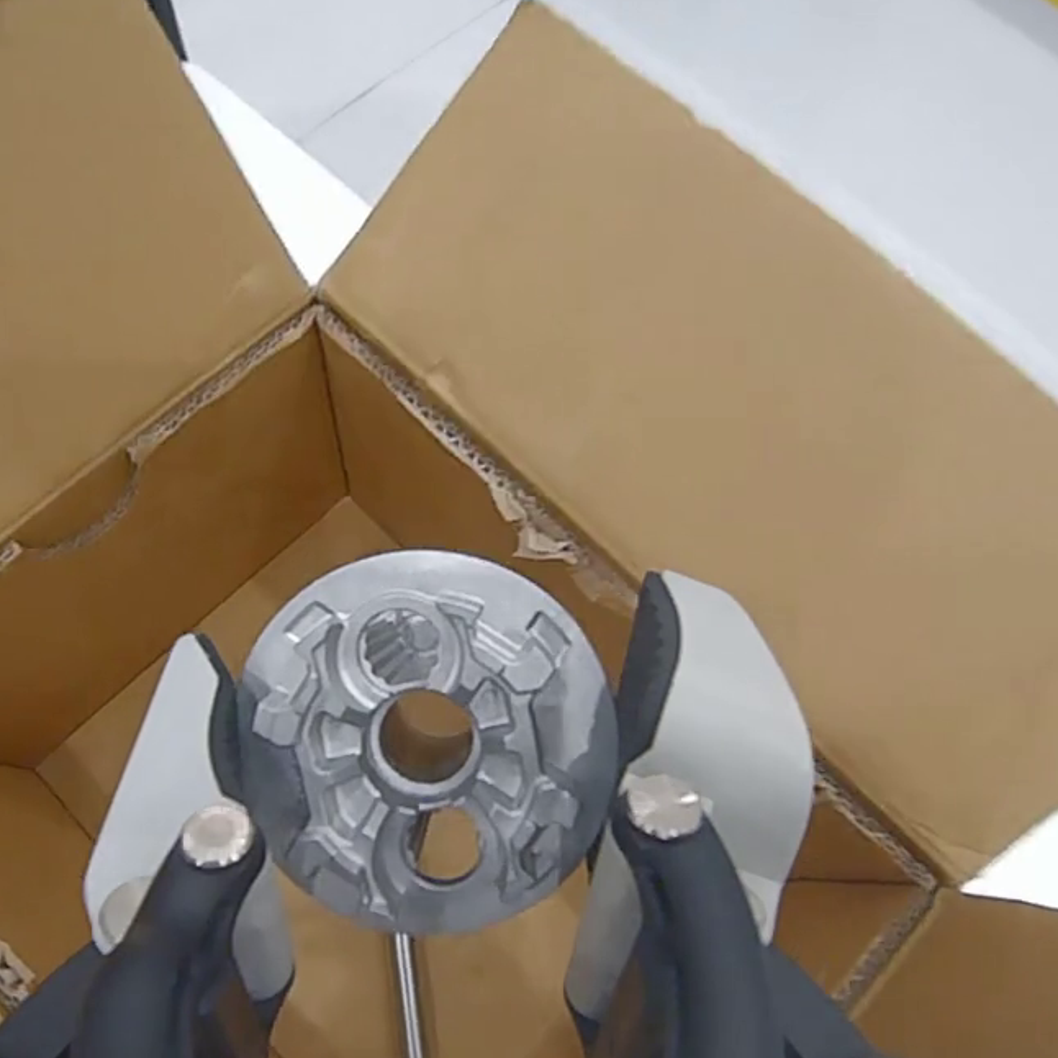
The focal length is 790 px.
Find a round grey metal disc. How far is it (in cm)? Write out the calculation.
Position in the image: (379, 628)
Opposite edges: (414, 551), (443, 932)
Apparent size = sqrt((443 - 414)**2 + (932 - 551)**2) = 382 px
True size ~ 5.4 cm
Distance = focal length * true size / apparent size = 790 * 5.4 / 382 = 11.2 cm
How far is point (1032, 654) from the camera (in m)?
0.23
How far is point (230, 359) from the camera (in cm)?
28.2
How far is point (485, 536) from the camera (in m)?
0.32
